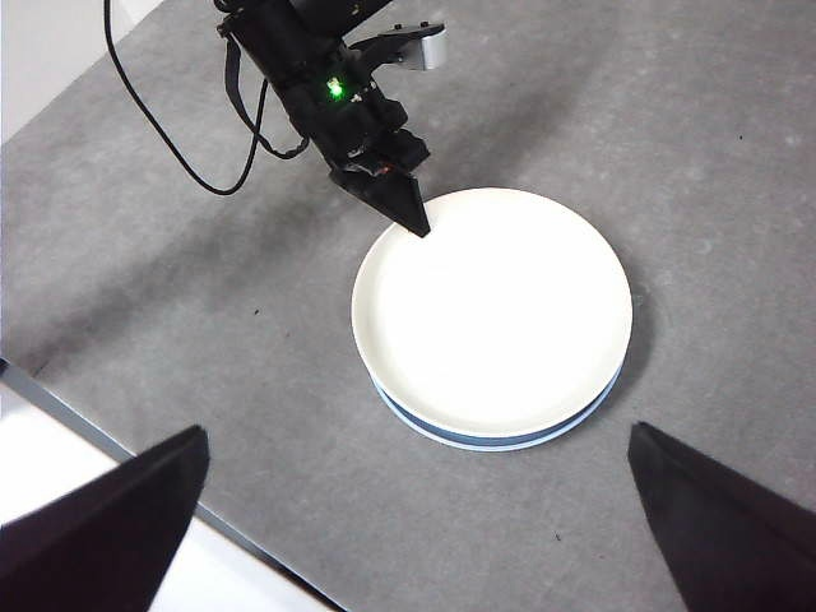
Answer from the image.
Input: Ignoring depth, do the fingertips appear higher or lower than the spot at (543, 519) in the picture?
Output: higher
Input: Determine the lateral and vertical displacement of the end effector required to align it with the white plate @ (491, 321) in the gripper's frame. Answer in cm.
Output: 5.6 centimeters to the right; 10.1 centimeters down
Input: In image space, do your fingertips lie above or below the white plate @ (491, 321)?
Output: below
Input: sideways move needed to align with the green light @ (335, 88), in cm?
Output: 5.7 centimeters to the left
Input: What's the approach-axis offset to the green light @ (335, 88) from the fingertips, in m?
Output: 0.318 meters
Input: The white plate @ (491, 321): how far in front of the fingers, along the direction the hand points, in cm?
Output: 30.2 centimeters
